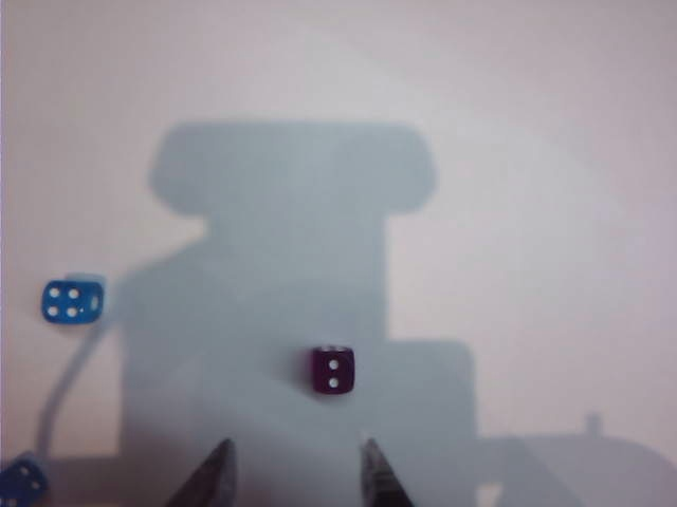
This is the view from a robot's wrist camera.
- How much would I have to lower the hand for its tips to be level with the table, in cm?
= 4.7
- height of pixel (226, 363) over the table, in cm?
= 0.0
